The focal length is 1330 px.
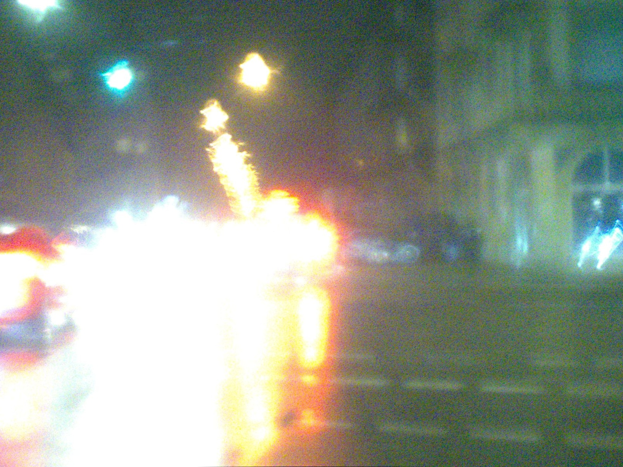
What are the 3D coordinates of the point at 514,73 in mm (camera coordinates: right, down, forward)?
(7110, -5589, 46847)

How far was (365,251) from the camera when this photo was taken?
51967mm

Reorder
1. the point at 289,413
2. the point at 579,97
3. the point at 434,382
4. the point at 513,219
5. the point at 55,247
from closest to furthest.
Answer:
the point at 289,413, the point at 434,382, the point at 55,247, the point at 579,97, the point at 513,219

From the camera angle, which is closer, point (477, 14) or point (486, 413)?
point (486, 413)

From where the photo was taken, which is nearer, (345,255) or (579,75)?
(579,75)

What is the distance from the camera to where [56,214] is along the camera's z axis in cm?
1623

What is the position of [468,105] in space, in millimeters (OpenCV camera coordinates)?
(6896, -5612, 58752)

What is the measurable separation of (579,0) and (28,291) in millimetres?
27915

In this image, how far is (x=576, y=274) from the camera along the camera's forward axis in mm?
40760

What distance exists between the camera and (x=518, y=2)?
1645 inches

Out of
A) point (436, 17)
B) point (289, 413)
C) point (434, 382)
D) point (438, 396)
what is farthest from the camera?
point (436, 17)

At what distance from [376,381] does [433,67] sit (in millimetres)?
54083

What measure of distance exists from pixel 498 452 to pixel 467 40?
44.8 metres

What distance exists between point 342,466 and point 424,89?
60.3 m

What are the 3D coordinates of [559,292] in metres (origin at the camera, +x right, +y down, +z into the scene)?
(7.61, 1.80, 41.04)

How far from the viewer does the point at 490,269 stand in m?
39.6

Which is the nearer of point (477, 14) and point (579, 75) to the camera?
point (579, 75)

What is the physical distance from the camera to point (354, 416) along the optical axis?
9.45 metres

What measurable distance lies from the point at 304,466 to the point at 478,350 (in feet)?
20.5

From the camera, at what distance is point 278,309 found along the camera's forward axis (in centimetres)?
3274

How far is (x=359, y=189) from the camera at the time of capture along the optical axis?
50.0 metres

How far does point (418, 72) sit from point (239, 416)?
6739 centimetres

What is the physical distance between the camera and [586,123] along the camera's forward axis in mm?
40379
